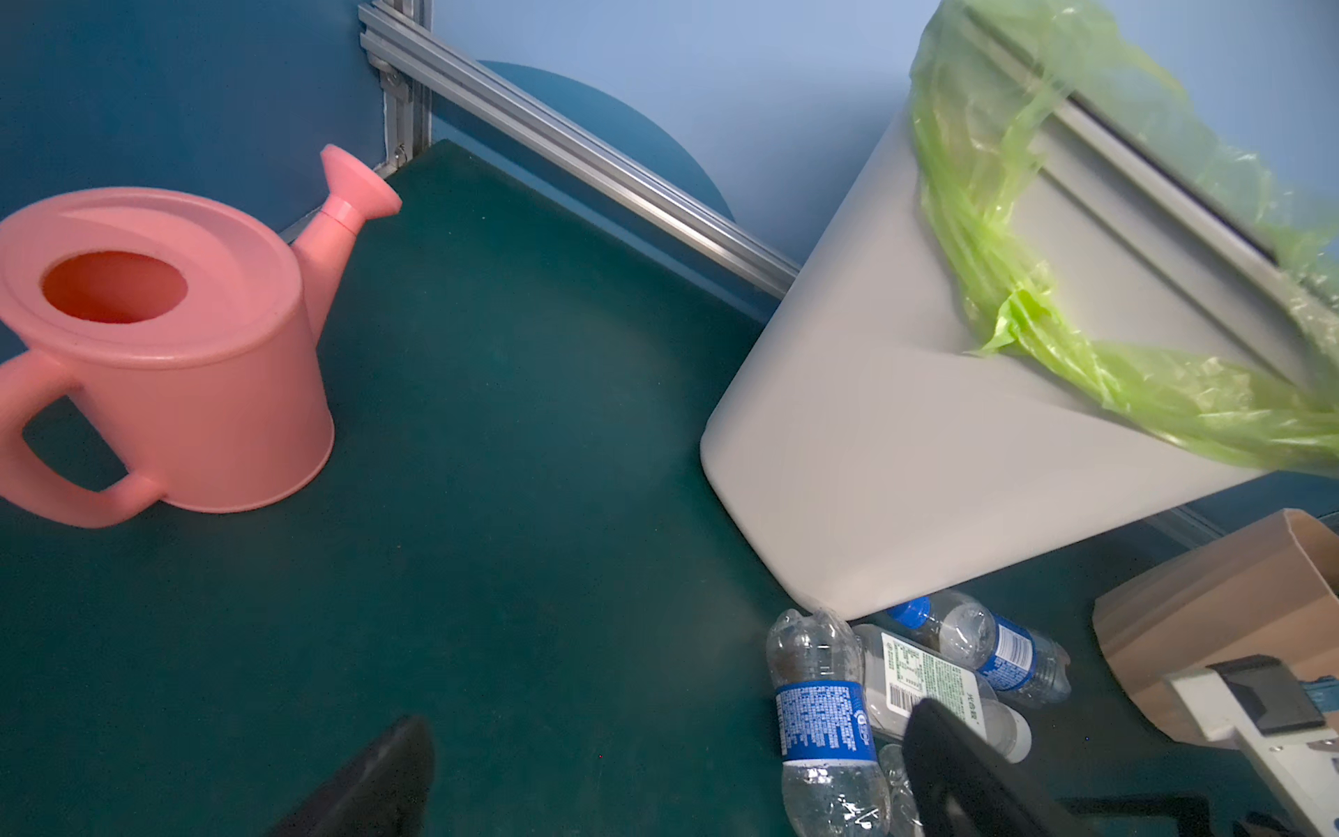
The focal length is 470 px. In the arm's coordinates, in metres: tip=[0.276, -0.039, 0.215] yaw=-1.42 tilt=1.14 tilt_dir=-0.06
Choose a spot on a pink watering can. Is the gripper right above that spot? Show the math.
Pink watering can: at (166, 347)
Where the gripper would land: (493, 794)
Gap right in the image ≈ -0.160 m
Gap up in the image ≈ 0.124 m
Image right, in the arm's axes = (cos(yaw), sin(yaw)) = (cos(-1.42), sin(-1.42)) = (0.150, -0.989)
Image up, in the arm's axes = (-sin(yaw), cos(yaw)) = (0.989, 0.150)
Move = gap right * image right + gap up * image up = -0.160 * (0.150, -0.989) + 0.124 * (0.989, 0.150) = (0.099, 0.177) m
New position = tip + move = (0.276, -0.039) + (0.099, 0.177) = (0.375, 0.138) m
Length of the move = sqrt(0.099^2 + 0.177^2) = 0.203 m
Lined up (within 0.02 m)? 0.203 >= 0.02, so no
